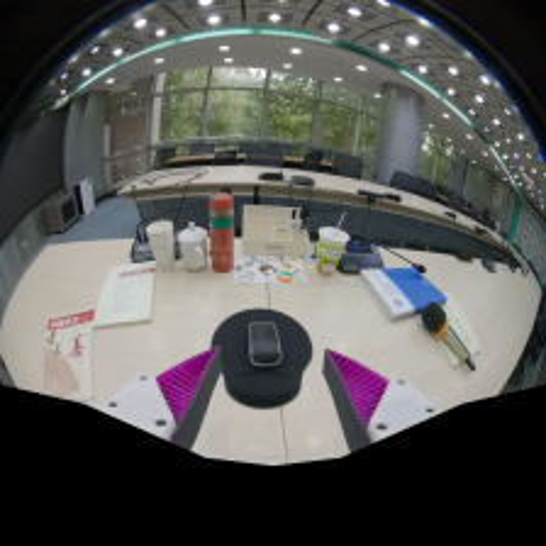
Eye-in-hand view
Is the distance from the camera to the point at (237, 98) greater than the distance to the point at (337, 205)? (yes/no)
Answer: yes
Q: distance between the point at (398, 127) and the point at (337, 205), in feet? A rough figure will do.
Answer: 9 ft
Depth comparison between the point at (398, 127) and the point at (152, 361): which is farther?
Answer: the point at (398, 127)
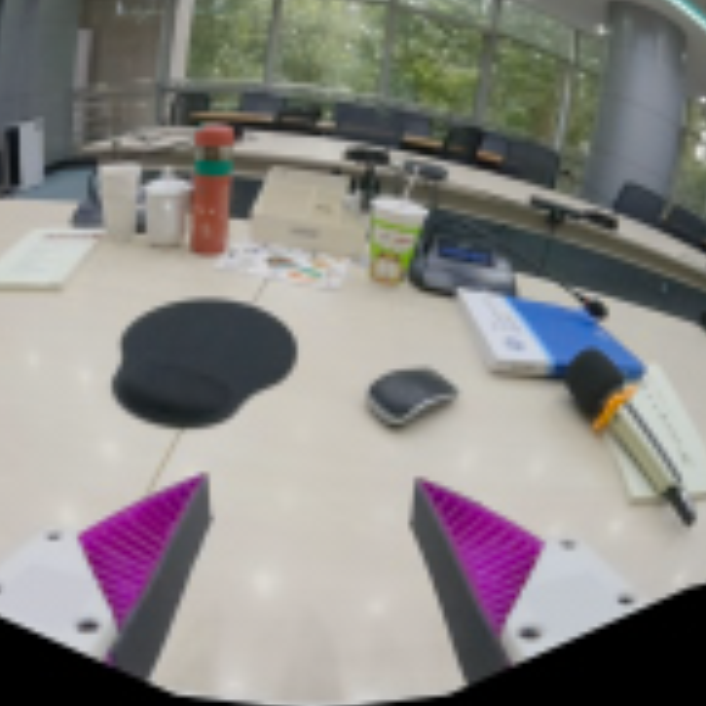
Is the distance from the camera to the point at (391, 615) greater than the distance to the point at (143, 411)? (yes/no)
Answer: no
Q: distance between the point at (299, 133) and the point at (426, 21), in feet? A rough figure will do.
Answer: 10 ft
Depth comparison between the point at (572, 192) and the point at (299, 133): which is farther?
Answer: the point at (572, 192)
